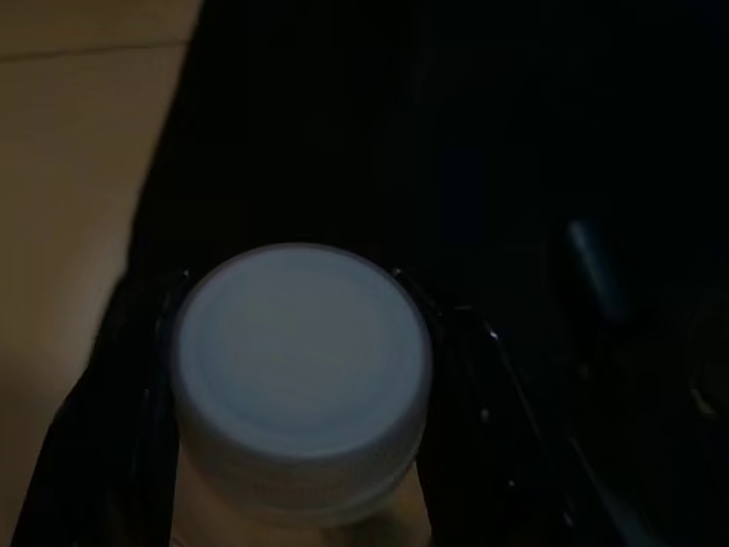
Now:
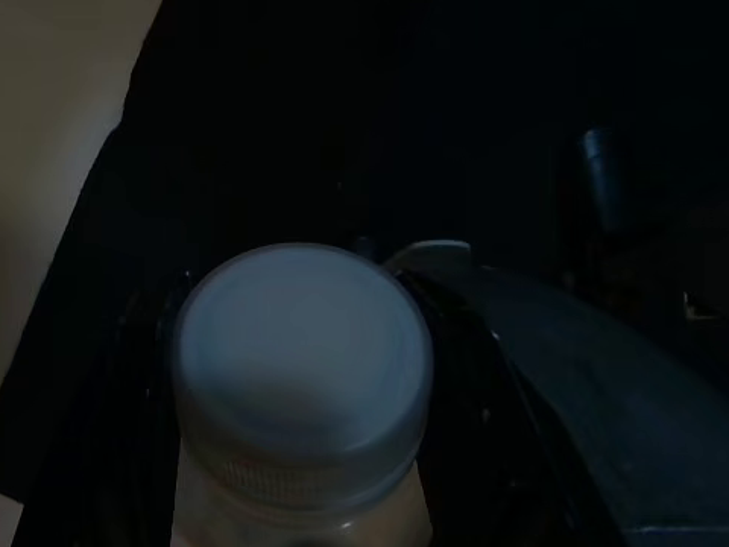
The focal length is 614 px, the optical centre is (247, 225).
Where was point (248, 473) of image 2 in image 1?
on the gripper
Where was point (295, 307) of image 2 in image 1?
moved
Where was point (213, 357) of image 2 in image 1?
on the gripper
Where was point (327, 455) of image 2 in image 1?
moved
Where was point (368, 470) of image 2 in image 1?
on the gripper
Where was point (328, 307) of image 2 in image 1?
moved
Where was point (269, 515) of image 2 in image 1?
on the gripper
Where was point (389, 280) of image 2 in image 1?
on the gripper
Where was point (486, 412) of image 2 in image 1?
on the gripper
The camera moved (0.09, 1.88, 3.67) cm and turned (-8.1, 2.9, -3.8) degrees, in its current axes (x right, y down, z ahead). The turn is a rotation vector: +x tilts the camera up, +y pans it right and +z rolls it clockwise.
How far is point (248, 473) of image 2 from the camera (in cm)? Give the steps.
In image 1: it moves with the camera, so can't triangulate
Depth by eye ~ 7.6 cm
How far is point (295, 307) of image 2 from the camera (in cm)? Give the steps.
In image 1: it moved, so can't triangulate
Depth by eye ~ 8.3 cm
